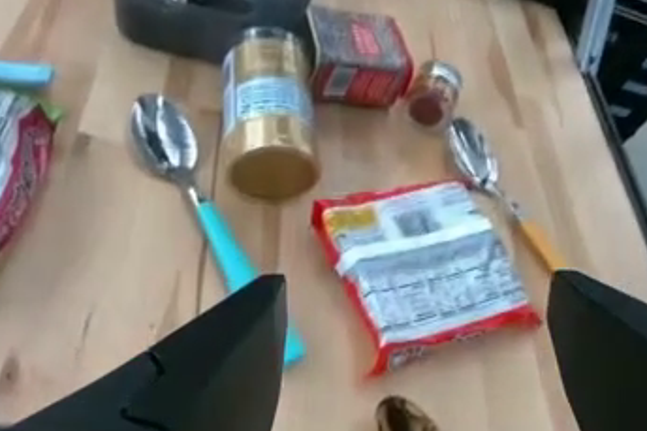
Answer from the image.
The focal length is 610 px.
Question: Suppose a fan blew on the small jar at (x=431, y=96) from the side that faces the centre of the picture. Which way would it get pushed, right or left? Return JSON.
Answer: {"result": "right"}

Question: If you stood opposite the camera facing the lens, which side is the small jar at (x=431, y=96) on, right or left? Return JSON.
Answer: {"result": "left"}

